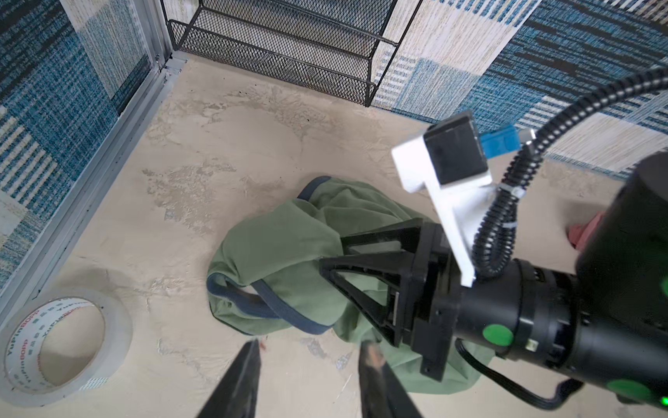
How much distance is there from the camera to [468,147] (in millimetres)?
140

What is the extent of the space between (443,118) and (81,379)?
71.6cm

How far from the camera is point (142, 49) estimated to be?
47.9cm

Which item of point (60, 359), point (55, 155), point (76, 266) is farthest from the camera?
point (55, 155)

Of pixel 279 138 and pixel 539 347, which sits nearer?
pixel 539 347

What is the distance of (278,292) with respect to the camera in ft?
0.862

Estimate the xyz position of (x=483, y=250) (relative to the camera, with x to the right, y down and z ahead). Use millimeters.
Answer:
(78, 20, 147)

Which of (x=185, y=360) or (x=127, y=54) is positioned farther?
(x=127, y=54)

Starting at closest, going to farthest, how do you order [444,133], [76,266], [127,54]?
[444,133] < [76,266] < [127,54]

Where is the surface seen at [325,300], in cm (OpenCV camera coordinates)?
(-1.0, 8.5, 26.1)

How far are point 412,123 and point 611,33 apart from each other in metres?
0.323

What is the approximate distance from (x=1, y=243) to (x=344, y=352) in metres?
0.450

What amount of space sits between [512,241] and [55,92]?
1.727 feet

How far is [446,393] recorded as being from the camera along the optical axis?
35.6cm

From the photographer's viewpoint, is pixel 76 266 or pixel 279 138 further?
pixel 279 138

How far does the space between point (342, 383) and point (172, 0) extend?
64.3 centimetres

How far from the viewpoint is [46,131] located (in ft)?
1.031

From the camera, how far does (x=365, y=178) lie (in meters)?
0.479

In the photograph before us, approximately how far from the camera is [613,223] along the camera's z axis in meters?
0.132

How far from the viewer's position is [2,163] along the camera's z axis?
26.8 centimetres

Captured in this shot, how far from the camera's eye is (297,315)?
10.08 inches

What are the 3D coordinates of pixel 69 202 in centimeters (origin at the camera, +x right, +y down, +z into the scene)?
(-40.1, -0.9, 35.8)

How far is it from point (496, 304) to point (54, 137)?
0.534 m
